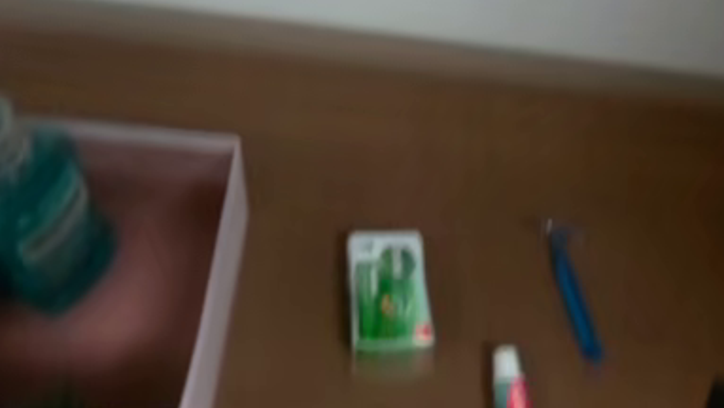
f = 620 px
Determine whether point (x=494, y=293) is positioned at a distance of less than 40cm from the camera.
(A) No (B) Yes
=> A
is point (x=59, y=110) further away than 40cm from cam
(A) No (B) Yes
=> B
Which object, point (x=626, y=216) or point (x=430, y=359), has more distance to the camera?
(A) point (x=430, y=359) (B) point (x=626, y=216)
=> B
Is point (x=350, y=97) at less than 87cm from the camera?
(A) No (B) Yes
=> B
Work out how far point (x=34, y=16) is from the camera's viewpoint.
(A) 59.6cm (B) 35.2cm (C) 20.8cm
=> A
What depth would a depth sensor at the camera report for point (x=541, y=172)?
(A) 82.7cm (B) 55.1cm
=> B
